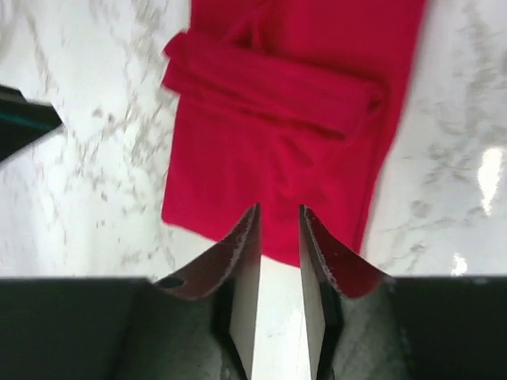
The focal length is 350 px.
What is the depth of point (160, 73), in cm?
31.3
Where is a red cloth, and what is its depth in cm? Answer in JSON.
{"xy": [288, 70], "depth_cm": 24.2}
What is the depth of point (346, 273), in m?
0.08
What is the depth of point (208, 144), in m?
0.28
